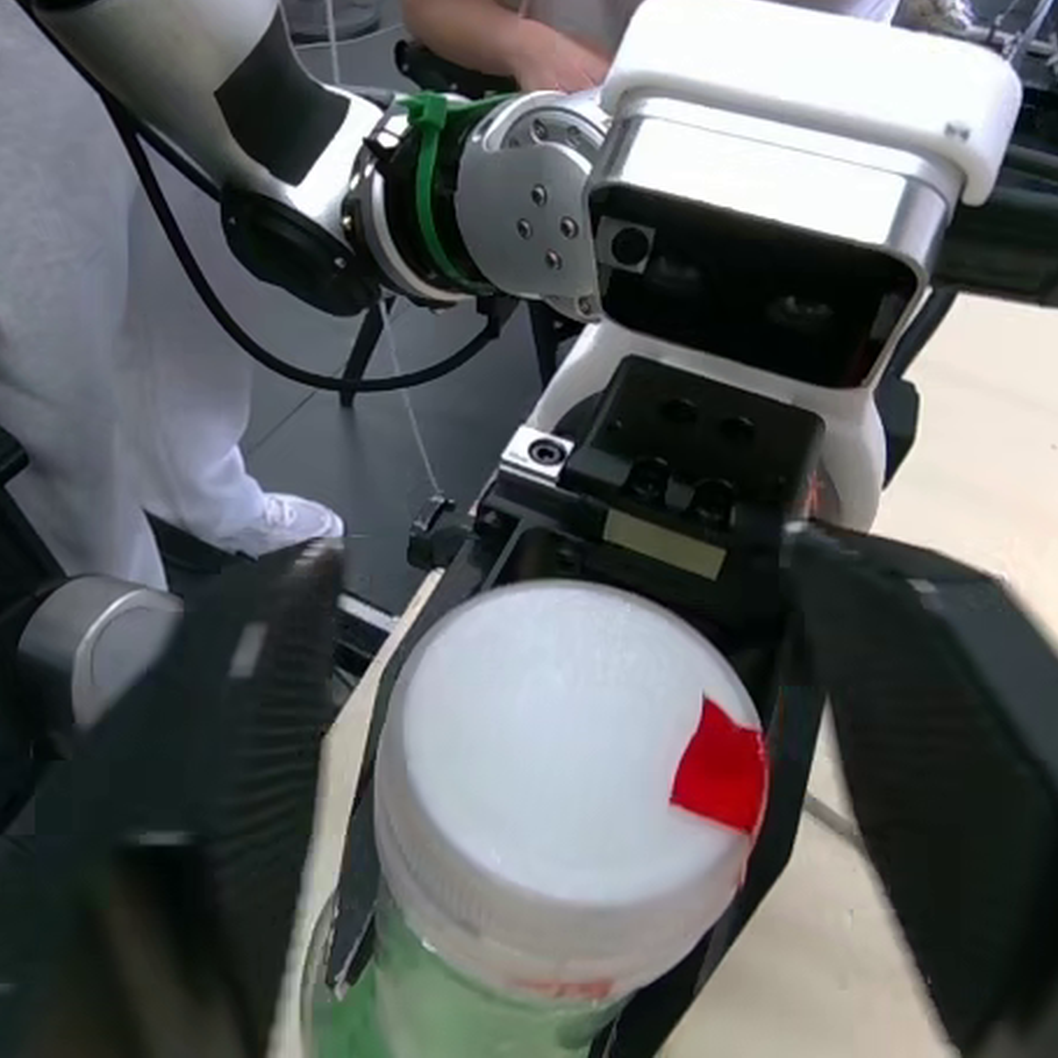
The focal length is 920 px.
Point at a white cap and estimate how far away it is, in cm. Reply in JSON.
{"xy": [540, 854], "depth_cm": 8.3}
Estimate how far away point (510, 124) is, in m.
0.272
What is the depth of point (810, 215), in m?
0.104
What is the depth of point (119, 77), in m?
0.288
